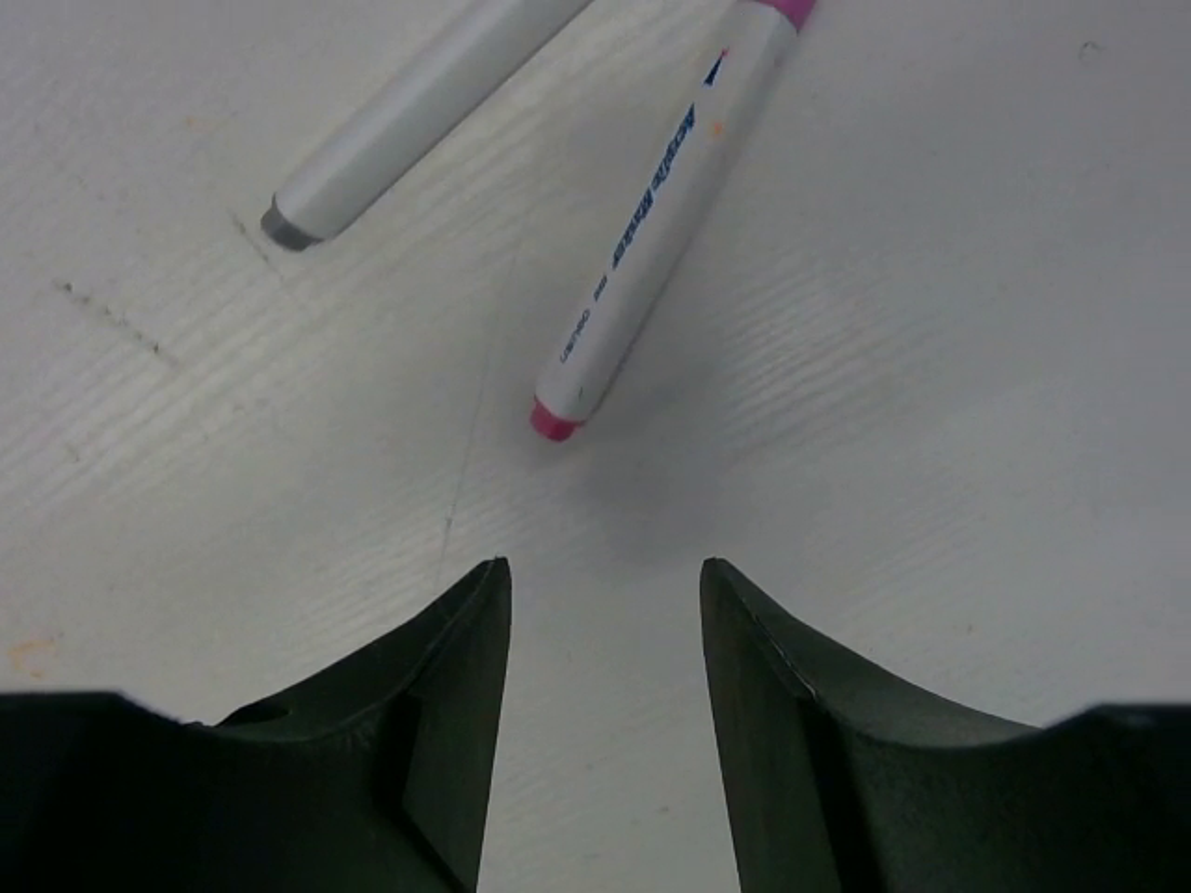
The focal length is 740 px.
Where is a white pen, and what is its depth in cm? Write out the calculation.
Position in the image: (754, 36)
Edges: (639, 197), (697, 227)
Apparent span = √((697 - 639)² + (227 - 197)²) = 65 px
Physical span ≈ 1.3 cm
Distance from the camera = focal length × physical span / apparent span = 740 × 1.3 / 65 = 14.8 cm
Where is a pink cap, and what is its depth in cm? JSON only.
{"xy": [555, 428], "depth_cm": 16.8}
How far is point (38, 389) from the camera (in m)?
0.167
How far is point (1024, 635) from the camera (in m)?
0.192
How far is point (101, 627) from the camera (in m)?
0.193
